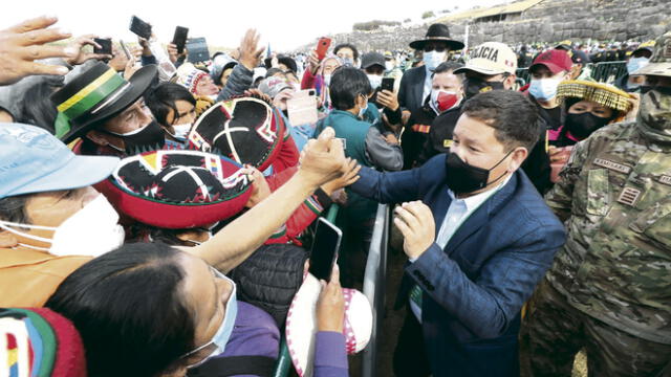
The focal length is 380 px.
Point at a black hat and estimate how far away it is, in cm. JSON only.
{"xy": [96, 97], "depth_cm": 95.7}
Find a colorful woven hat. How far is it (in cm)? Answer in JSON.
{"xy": [177, 189], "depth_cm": 75.9}
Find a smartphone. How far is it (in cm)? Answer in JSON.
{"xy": [324, 249], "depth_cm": 82.1}
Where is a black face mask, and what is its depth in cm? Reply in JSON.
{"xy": [468, 175], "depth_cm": 98.1}
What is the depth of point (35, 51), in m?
0.930
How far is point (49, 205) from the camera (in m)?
0.724
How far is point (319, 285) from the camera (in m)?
0.823
